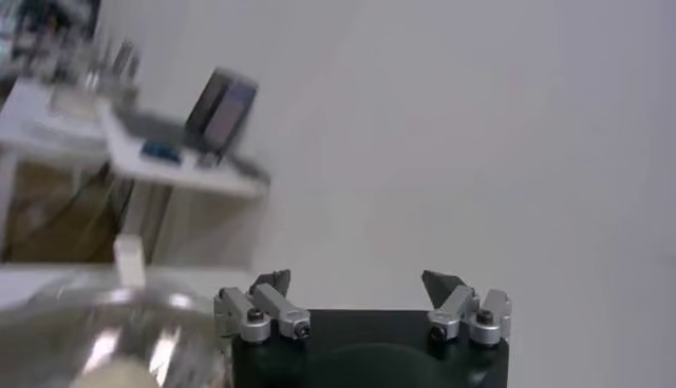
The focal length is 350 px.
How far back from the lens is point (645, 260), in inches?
~13.4 in
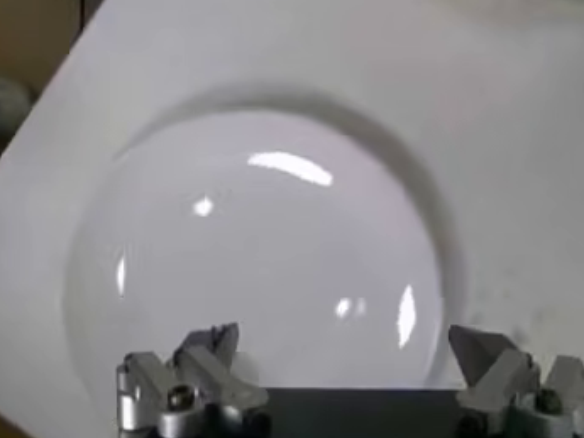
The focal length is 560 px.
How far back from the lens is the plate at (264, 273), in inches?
~18.8 in
